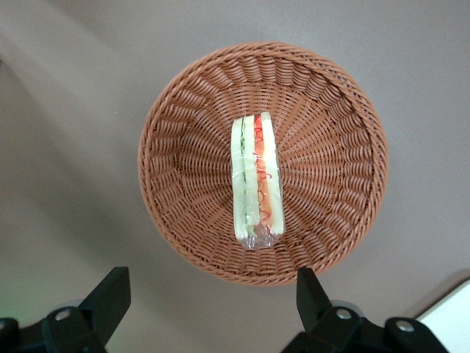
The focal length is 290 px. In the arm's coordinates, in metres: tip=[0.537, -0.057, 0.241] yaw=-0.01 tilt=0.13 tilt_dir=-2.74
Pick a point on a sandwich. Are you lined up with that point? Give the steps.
Sandwich: at (256, 179)
Going straight down, the gripper lands at: (239, 205)
Gap right in the picture ≈ 0.017 m
Gap up in the picture ≈ 0.023 m
Picture right, in the arm's axes = (cos(yaw), sin(yaw)) = (cos(-0.01), sin(-0.01)) = (1.000, -0.010)
Picture up, in the arm's axes = (-sin(yaw), cos(yaw)) = (0.010, 1.000)
Move = gap right · picture right + gap up · picture up = 0.017 · (1.000, -0.010) + 0.023 · (0.010, 1.000) = (0.017, 0.023) m
Goal = tip + move = (0.537, -0.057) + (0.017, 0.023) = (0.554, -0.034) m
Distance to move = √(0.017² + 0.023²) = 0.029 m
Lined up (within 0.02 m)? 0.029 ≥ 0.02, so no
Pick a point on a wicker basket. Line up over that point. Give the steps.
Wicker basket: at (323, 162)
Going straight down, the gripper lands at: (239, 205)
Gap right in the picture ≈ 0.099 m
Gap up in the picture ≈ 0.029 m
Picture right, in the arm's axes = (cos(yaw), sin(yaw)) = (cos(-0.01), sin(-0.01)) = (1.000, -0.010)
Picture up, in the arm's axes = (-sin(yaw), cos(yaw)) = (0.010, 1.000)
Move = gap right · picture right + gap up · picture up = 0.099 · (1.000, -0.010) + 0.029 · (0.010, 1.000) = (0.099, 0.028) m
Goal = tip + move = (0.537, -0.057) + (0.099, 0.028) = (0.636, -0.029) m
Distance to move = √(0.099² + 0.028²) = 0.103 m
Lined up before moving (within 0.02 m)? 0.103 ≥ 0.02, so no
